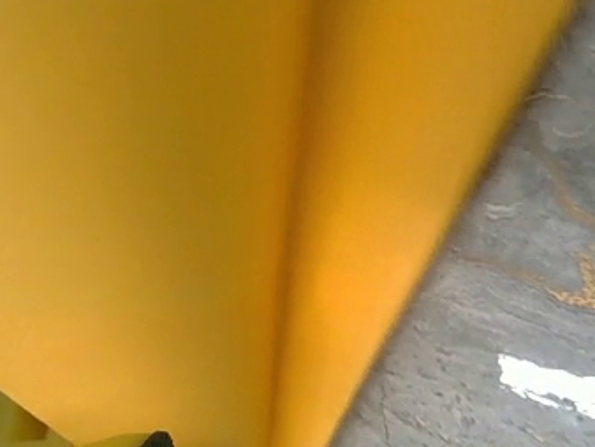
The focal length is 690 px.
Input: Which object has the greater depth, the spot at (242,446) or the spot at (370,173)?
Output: the spot at (242,446)
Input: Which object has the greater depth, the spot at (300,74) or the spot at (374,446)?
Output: the spot at (374,446)
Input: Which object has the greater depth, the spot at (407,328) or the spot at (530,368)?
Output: the spot at (407,328)
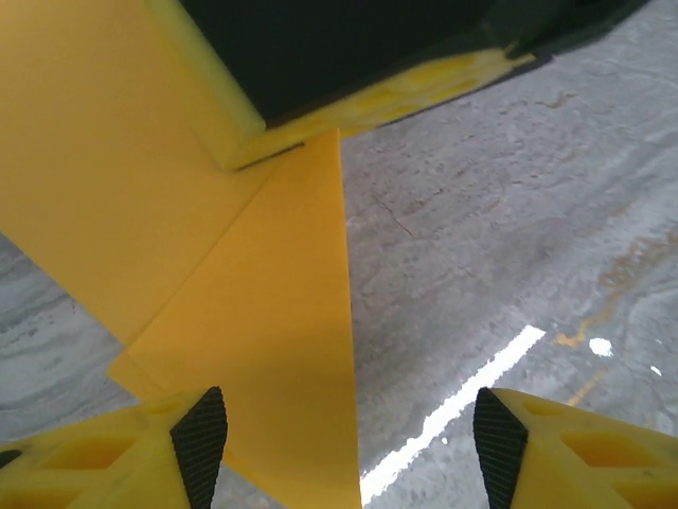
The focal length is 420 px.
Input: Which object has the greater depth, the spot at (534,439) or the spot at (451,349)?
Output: the spot at (451,349)
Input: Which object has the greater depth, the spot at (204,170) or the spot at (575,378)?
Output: the spot at (575,378)
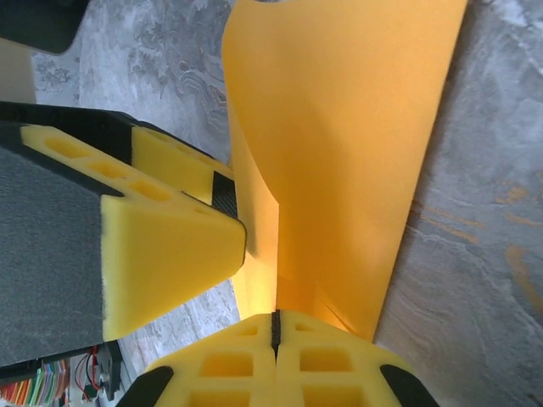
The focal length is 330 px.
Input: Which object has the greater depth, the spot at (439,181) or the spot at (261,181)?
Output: the spot at (261,181)
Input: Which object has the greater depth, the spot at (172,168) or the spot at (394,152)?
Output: the spot at (172,168)
